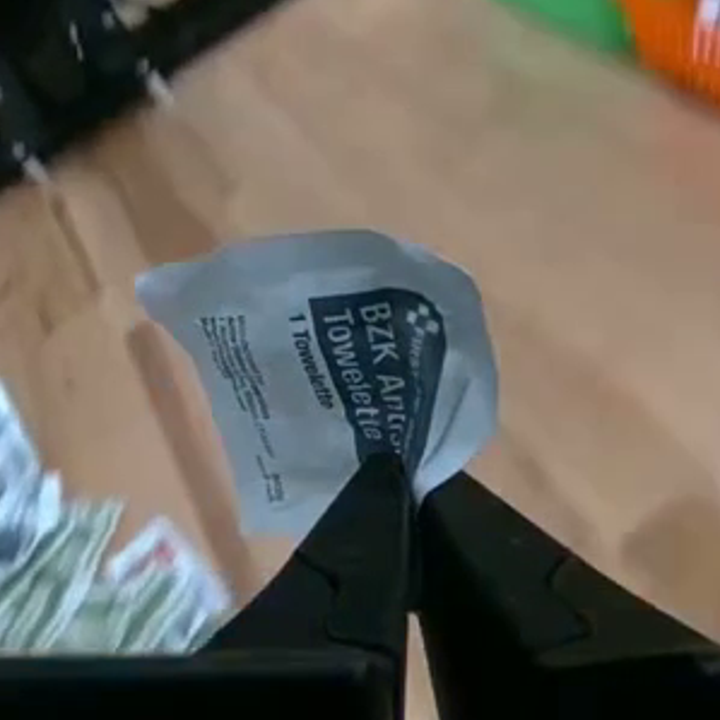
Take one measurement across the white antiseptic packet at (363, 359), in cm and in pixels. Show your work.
True size: about 4.1 cm
Endpoints: (213, 406), (482, 322)
Apparent size = sqrt((482 - 213)^2 + (406 - 322)^2) = 282 px
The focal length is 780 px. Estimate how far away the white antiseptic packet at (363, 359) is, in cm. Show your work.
Distance from the camera = focal length * true size / apparent size = 780 * 4.1 / 282 = 11.3 cm
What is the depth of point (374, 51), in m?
0.50
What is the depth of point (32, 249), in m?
0.51
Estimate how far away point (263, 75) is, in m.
0.53
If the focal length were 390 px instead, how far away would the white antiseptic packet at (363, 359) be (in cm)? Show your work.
Distance from the camera = focal length * true size / apparent size = 390 * 4.1 / 282 = 5.7 cm
